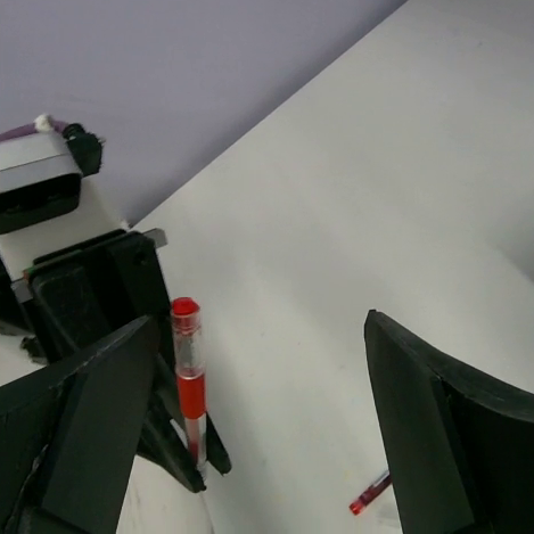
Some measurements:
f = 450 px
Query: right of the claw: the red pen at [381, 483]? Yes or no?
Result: yes
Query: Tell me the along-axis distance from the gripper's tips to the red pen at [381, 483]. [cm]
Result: approx. 1.7 cm
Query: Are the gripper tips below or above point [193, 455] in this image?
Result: above
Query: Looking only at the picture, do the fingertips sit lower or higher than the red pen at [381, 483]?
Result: higher
